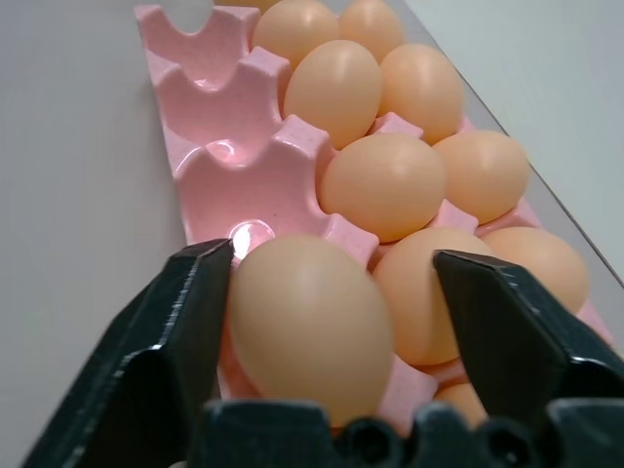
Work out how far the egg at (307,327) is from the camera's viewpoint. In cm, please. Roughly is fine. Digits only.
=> 9
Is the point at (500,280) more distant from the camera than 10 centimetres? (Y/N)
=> N
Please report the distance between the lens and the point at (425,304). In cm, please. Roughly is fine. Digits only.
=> 10
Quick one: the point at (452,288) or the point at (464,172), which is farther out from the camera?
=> point at (464,172)
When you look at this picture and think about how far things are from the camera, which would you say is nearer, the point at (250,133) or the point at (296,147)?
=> point at (296,147)
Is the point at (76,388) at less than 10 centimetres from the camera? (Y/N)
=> Y
